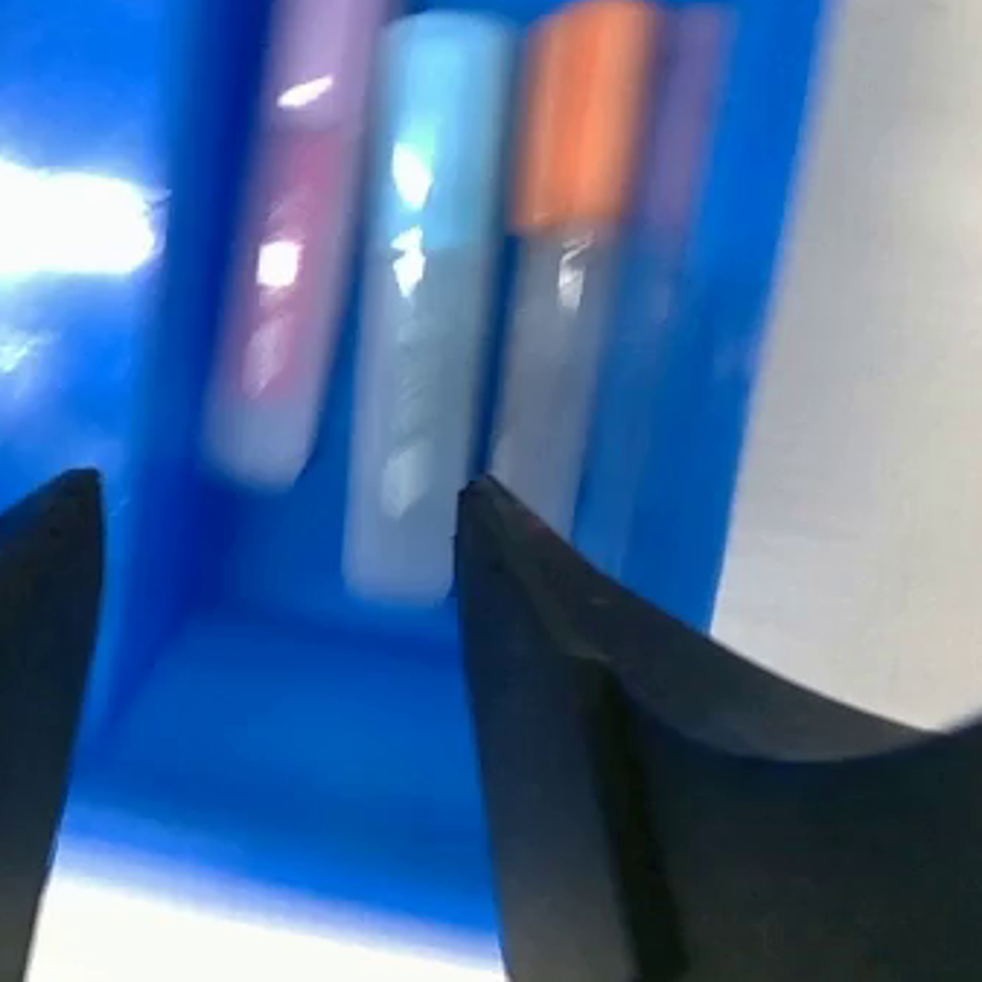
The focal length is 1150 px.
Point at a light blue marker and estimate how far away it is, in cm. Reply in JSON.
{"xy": [423, 292], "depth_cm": 21.8}
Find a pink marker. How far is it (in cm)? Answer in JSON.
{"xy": [301, 190], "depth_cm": 21.8}
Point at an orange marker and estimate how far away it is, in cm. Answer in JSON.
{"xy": [572, 220], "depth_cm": 21.0}
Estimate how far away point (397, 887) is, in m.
0.17
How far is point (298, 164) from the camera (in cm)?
21.7
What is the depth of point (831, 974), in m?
0.05
